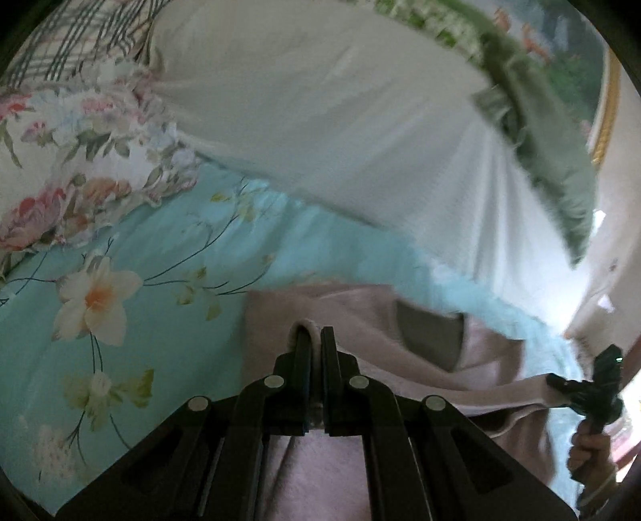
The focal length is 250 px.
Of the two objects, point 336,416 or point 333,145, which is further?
point 333,145

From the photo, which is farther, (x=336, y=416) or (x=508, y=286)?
(x=508, y=286)

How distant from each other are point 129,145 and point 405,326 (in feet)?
1.348

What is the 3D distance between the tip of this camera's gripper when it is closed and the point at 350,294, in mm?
117

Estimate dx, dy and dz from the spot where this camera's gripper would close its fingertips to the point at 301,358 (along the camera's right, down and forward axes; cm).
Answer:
(-0.5, 0.0, -3.8)

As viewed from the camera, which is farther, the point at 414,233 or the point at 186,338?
the point at 414,233

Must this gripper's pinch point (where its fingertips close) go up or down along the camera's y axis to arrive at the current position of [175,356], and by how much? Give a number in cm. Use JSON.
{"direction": "down", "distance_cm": 3.3}

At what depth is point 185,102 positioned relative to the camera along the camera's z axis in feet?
0.930

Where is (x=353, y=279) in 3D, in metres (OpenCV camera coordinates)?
(0.046, 0.012, 0.298)

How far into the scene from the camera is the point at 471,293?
1.334ft

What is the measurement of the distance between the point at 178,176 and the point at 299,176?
0.178 metres

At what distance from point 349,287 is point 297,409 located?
7.46 inches

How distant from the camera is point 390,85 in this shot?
0.258 meters

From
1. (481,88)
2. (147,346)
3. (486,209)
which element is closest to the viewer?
(147,346)

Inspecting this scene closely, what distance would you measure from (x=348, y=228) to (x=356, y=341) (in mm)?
192

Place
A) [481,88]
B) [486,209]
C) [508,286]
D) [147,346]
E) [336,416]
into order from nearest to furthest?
[336,416] → [147,346] → [481,88] → [486,209] → [508,286]

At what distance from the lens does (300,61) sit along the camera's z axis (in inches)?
9.71

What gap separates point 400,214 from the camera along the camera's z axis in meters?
0.374

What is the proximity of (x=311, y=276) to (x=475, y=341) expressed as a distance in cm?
27.1

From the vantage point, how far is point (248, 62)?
0.247 meters

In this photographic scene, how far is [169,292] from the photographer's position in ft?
0.636

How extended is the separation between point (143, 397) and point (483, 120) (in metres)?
0.522

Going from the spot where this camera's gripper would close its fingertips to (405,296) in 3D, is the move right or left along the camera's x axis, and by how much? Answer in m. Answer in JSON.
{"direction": "right", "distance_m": 0.120}

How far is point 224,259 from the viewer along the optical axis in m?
0.242

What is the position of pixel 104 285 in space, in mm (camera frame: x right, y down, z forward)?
(-194, 14, 167)

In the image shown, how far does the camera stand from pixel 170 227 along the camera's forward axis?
23.7 centimetres

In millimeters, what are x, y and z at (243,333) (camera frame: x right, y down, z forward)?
(-61, 54, 199)
